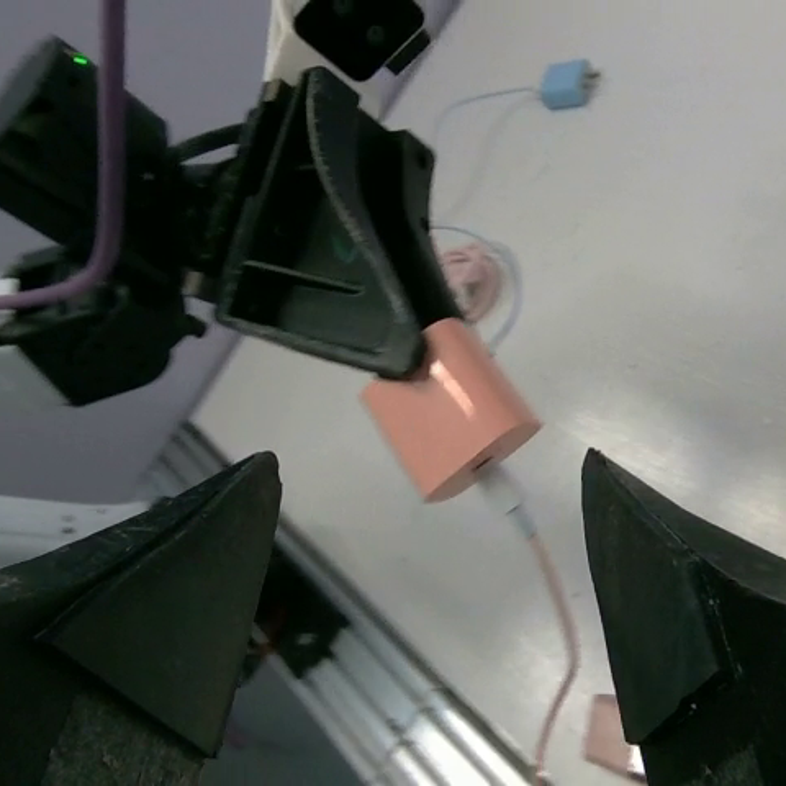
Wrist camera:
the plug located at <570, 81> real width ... 6 cm
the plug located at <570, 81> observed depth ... 64 cm
